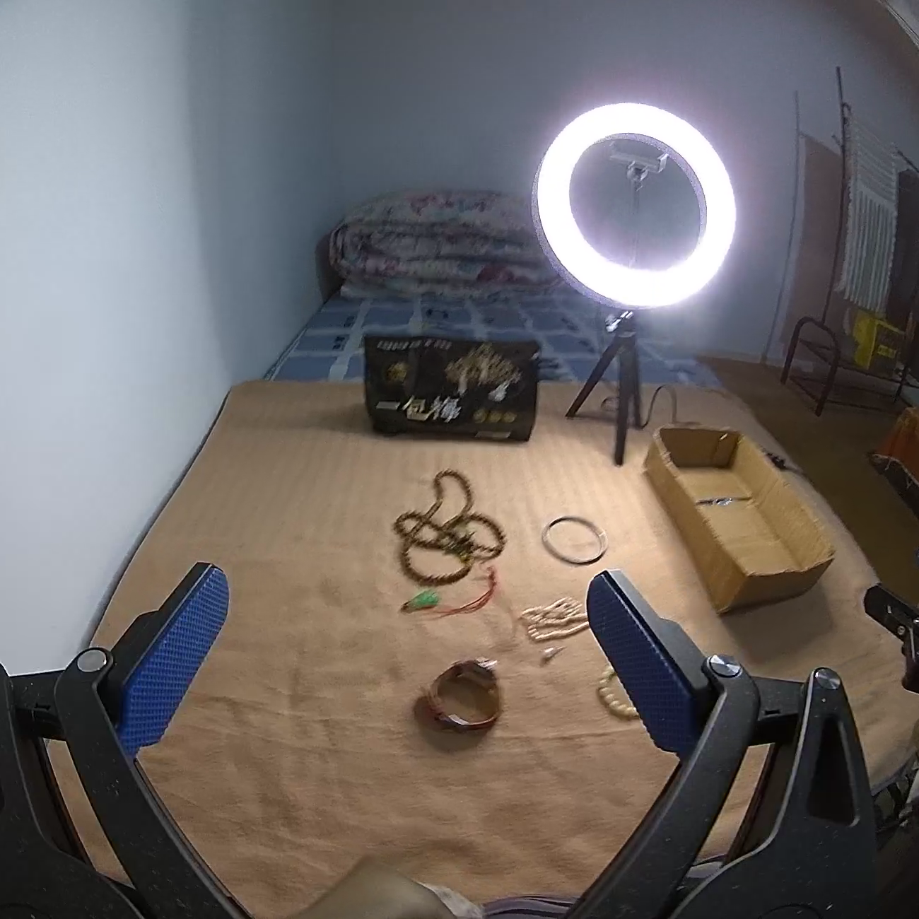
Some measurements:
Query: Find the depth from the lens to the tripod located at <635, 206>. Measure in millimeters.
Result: 413 millimeters, roughly.
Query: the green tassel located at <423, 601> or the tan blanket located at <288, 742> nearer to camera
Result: The tan blanket, by the look of it.
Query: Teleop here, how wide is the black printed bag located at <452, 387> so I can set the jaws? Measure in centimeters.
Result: I'd say 13.6 centimeters.
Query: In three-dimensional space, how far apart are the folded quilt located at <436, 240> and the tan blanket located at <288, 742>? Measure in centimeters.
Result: Just about 122.8 centimeters.
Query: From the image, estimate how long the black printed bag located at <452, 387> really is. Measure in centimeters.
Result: close to 23.3 centimeters
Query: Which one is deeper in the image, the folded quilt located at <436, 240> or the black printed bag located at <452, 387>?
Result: It would be the folded quilt.
